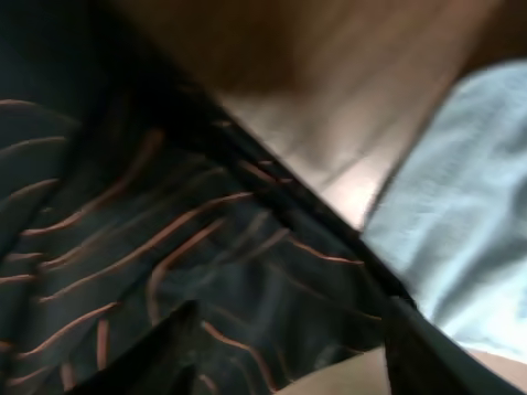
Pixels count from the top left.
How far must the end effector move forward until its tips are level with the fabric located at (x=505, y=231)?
Roughly 0.044 metres.
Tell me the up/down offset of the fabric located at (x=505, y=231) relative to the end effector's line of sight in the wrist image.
Just 0.005 metres up.
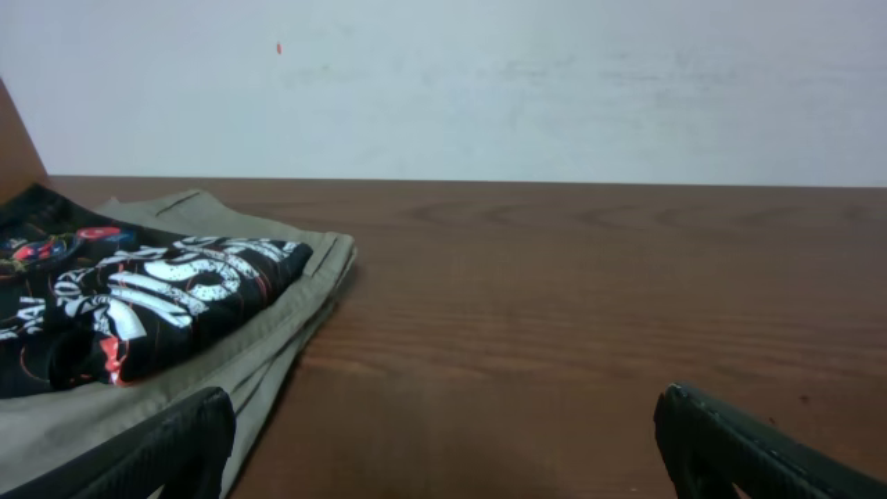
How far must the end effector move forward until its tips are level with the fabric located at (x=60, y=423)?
Roughly 0.081 metres.
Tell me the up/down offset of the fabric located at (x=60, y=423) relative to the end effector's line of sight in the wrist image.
Just 0.093 metres down.
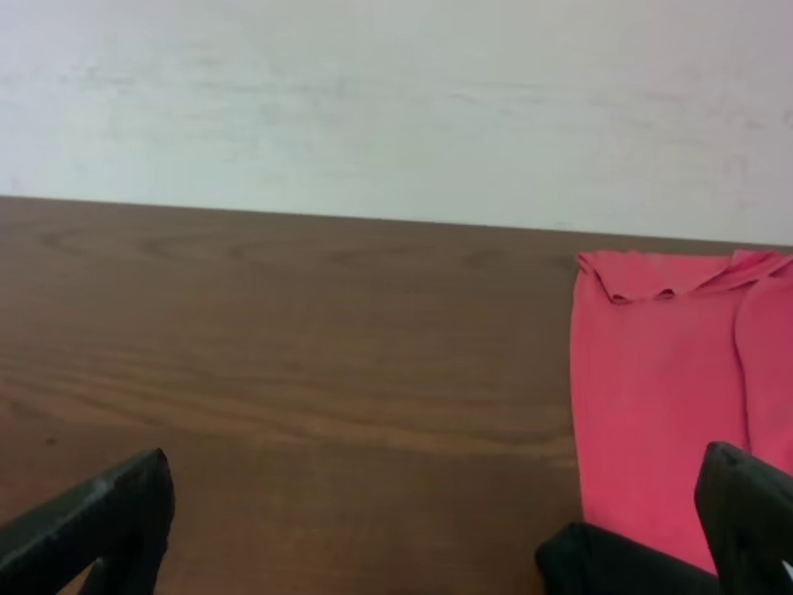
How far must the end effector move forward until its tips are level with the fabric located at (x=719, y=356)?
Roughly 0.274 metres.
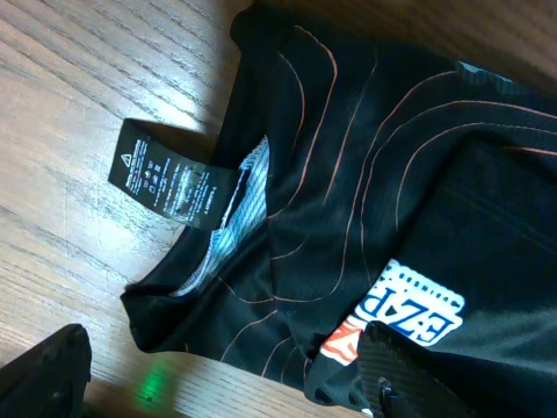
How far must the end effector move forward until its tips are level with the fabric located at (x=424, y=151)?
Roughly 0.057 metres.
